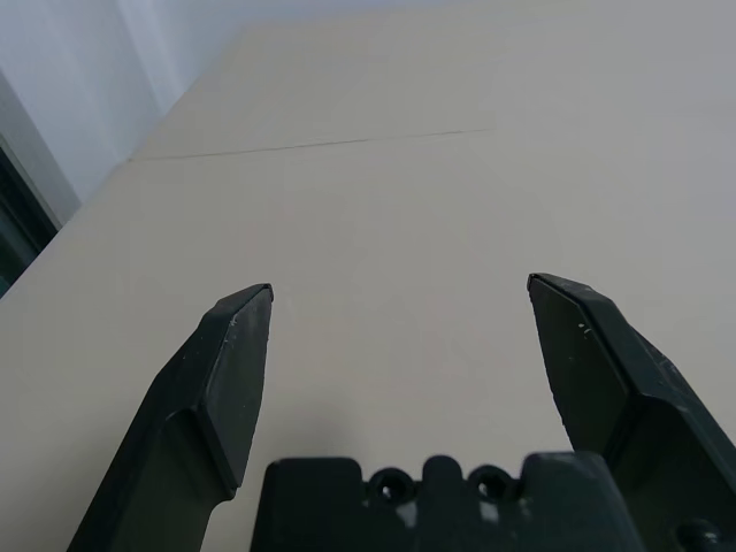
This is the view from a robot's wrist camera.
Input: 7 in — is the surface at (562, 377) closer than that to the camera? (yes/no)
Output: Yes.
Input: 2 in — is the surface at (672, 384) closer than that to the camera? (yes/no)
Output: No.
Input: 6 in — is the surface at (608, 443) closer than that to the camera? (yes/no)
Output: Yes.
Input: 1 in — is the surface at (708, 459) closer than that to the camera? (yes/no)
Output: No.
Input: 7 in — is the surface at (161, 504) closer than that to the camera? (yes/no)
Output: Yes.
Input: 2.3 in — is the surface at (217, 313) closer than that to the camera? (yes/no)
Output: No.
